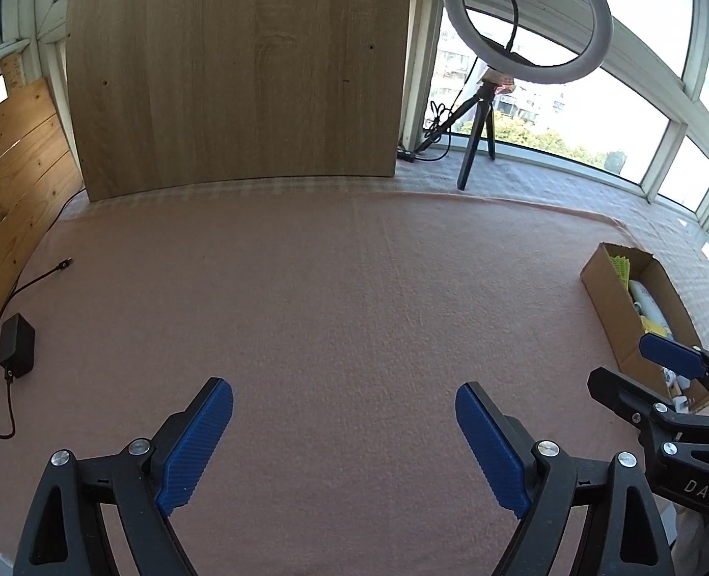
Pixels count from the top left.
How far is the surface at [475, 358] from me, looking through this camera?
Its depth is about 28.1 centimetres.
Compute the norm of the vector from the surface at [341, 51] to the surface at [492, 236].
Straight line: 33.5 centimetres.
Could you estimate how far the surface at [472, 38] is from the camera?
The camera is 34.4 centimetres from the surface at [472, 38].
